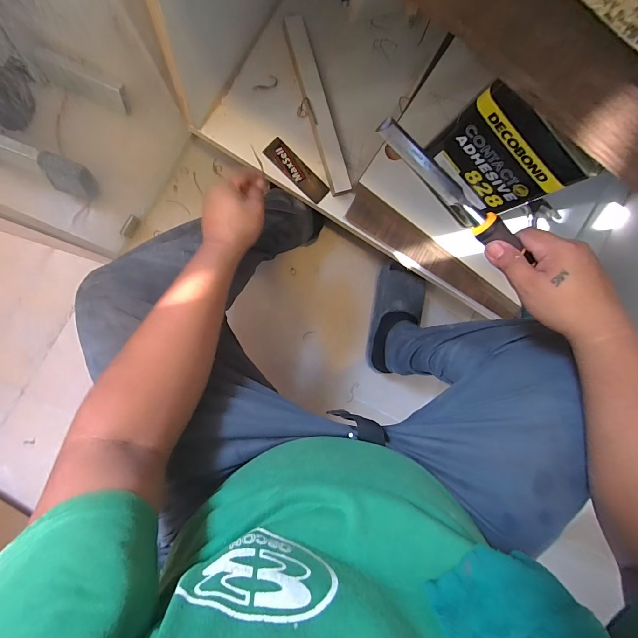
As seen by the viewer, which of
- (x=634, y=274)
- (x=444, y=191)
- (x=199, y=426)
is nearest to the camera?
(x=444, y=191)

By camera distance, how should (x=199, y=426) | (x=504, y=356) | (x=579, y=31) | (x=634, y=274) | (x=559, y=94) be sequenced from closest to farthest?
(x=579, y=31) → (x=559, y=94) → (x=199, y=426) → (x=504, y=356) → (x=634, y=274)

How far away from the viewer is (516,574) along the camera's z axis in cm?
20.5

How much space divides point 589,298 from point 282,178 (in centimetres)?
49.6

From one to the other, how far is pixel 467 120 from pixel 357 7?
1.165 ft

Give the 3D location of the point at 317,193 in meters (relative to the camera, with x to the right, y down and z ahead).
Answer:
(-0.003, -0.232, 0.619)

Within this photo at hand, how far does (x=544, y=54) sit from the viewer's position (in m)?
0.22

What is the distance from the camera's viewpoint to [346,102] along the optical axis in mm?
636

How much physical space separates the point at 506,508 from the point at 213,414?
338 millimetres

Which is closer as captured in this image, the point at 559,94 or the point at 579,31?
the point at 579,31

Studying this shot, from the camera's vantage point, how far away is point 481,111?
434mm

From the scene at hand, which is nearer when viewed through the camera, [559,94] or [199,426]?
[559,94]

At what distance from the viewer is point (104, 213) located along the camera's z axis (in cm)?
69.4

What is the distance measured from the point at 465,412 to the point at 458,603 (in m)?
0.23

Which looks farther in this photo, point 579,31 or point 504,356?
point 504,356

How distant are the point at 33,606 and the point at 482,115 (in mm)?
608

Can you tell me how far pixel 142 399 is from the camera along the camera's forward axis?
30.3cm

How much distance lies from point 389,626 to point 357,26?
844 millimetres

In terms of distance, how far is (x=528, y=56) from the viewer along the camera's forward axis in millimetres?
225

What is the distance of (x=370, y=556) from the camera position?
9.79 inches

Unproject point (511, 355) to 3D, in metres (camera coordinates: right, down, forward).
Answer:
(0.241, 0.045, 0.419)

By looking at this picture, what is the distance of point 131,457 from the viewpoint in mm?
280

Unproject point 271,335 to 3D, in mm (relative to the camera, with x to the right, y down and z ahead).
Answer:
(-104, 36, 733)
